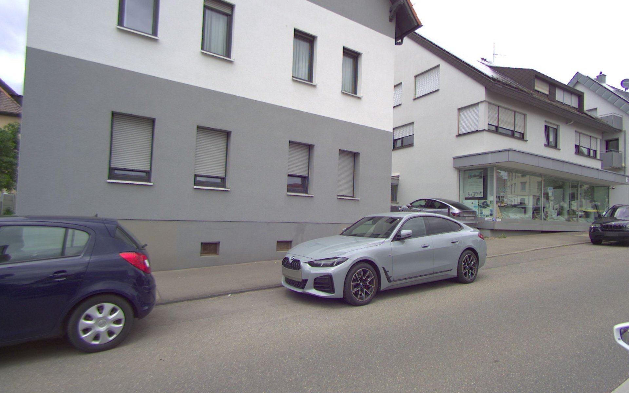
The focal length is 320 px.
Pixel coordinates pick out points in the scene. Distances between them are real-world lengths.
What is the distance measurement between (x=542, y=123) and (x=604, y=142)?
50.0ft

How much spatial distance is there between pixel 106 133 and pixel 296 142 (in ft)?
15.8

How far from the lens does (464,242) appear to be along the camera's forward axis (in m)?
6.69

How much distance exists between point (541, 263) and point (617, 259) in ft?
8.06

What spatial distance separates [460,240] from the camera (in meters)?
6.61

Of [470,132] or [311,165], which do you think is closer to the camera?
[311,165]

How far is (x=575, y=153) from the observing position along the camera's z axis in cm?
2033

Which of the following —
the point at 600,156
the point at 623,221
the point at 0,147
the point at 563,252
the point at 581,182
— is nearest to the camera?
the point at 563,252

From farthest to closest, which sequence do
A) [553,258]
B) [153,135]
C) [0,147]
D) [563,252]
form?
[0,147] → [563,252] → [553,258] → [153,135]

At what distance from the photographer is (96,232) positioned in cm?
368

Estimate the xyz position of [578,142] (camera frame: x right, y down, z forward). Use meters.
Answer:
(16.93, -3.50, 20.85)

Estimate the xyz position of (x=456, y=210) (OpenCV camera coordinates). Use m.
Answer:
(6.32, 0.50, 14.64)

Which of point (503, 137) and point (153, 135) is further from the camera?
point (503, 137)

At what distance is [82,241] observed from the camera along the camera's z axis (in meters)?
3.55

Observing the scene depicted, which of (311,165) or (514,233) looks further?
(514,233)

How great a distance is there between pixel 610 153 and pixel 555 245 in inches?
764

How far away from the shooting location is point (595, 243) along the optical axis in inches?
488

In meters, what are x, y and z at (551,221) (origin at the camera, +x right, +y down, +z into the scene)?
(12.91, 1.20, 17.75)

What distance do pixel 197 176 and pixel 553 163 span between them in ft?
55.5

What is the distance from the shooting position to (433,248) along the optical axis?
6162 mm

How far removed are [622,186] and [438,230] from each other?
28.5m

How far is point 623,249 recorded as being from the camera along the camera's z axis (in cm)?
1078

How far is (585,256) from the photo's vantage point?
9476mm
